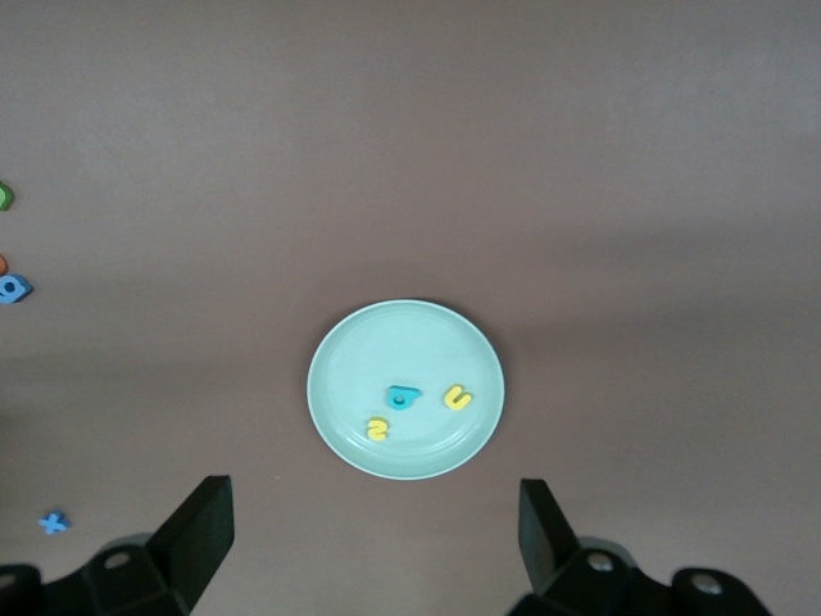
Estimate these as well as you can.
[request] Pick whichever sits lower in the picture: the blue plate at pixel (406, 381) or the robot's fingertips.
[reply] The robot's fingertips.
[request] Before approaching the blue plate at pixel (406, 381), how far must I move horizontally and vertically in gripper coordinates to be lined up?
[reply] Right by 0.6 centimeters; down by 5.6 centimeters.
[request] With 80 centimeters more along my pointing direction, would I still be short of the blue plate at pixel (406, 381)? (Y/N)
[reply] N.
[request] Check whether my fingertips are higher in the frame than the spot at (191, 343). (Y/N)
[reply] N.
